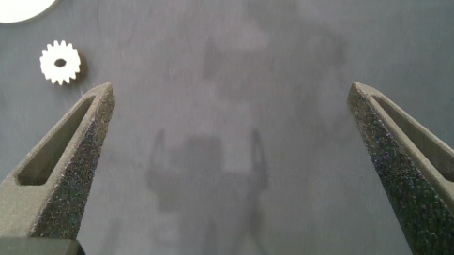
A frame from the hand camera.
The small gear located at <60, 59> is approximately 4.1 centimetres in width.
